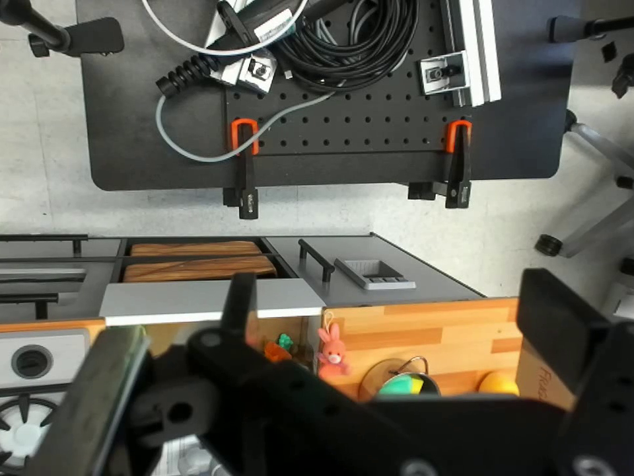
how far away is point (76, 357) from the camera in this shot
Approximately 691 millimeters.
nearer the camera? point (417, 239) or point (51, 289)
Point (51, 289).
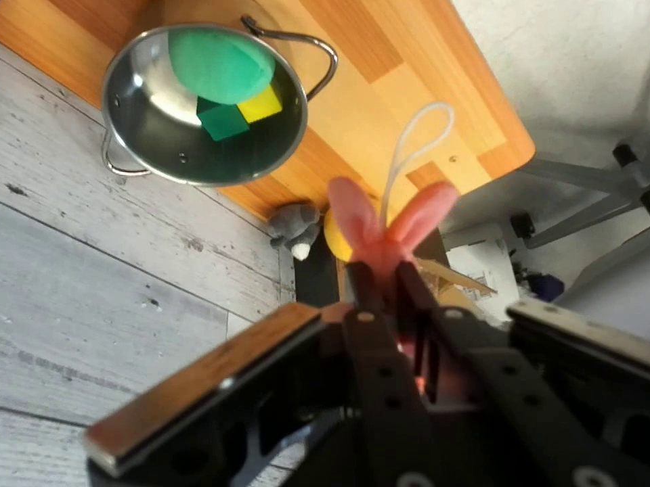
how far away is point (648, 84) from the camera in this shot
Approximately 1237 millimeters.
nearer the camera? point (122, 24) or point (240, 138)
Point (122, 24).
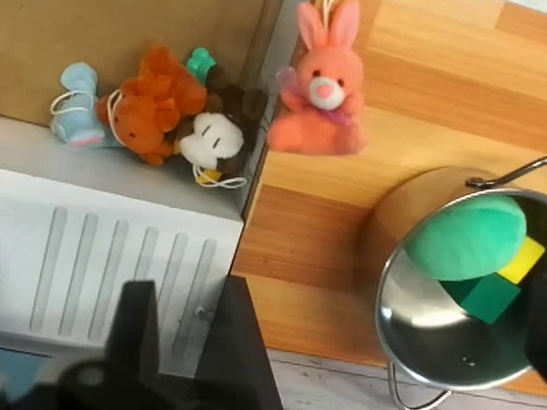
how far away is point (310, 337) from the camera in this shot
Approximately 442 millimeters.
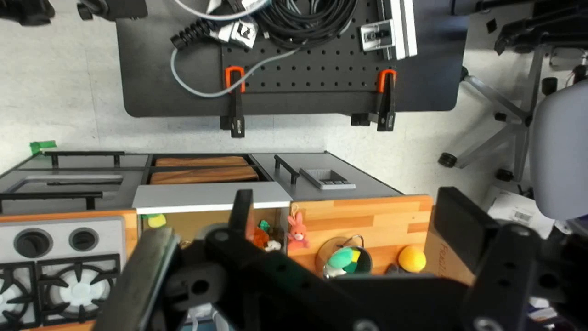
how far away is point (95, 126) from the camera in this shot
Approximately 1153 millimeters.
